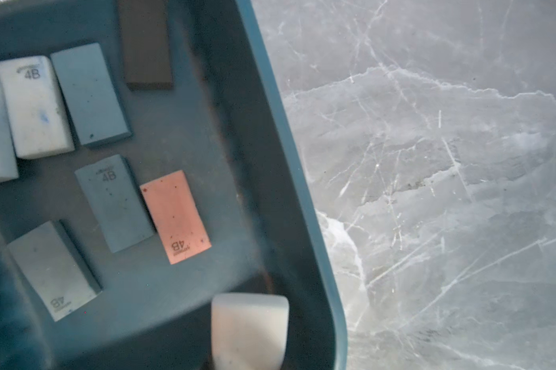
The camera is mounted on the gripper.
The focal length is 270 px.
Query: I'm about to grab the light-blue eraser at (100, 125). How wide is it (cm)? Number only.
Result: 2.5
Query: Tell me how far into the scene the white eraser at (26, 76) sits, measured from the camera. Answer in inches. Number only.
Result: 5.2
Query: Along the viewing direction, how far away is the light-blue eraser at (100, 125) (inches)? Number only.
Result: 5.5
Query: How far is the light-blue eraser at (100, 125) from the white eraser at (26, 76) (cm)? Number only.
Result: 4.0
